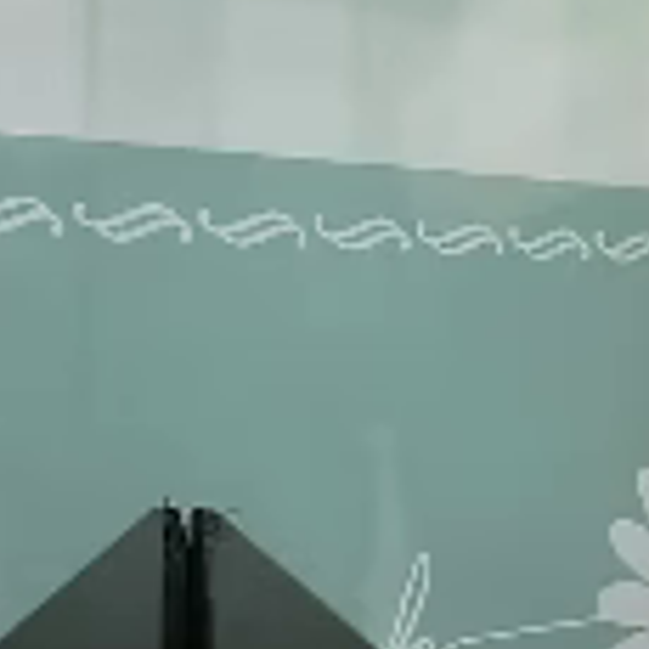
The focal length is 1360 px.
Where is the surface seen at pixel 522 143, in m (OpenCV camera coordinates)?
(0.056, -0.052, 0.396)

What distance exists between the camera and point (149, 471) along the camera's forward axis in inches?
12.81

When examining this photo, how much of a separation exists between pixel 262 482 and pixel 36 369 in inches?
2.75

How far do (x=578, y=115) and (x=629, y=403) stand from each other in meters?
0.09

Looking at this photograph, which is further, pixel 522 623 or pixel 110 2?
pixel 522 623

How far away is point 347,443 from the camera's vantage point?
0.36 meters

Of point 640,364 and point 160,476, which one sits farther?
point 640,364

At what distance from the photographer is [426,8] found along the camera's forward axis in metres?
0.37

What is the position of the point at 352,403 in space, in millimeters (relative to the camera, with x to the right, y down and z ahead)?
(7, 21, 362)

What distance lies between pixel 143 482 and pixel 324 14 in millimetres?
129

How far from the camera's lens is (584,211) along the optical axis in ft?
1.35

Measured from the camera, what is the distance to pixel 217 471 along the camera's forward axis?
1.105 ft

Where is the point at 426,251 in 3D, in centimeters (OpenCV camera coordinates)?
(2.8, -2.0, 37.6)

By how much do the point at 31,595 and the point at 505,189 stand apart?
0.584ft

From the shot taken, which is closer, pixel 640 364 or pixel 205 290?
pixel 205 290

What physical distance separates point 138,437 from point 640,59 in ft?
0.67

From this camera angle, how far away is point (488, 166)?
38.9cm

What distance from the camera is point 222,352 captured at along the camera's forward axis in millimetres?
337

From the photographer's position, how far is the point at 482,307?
15.33 inches

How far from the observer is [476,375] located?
388mm

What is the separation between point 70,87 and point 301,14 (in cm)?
7.0
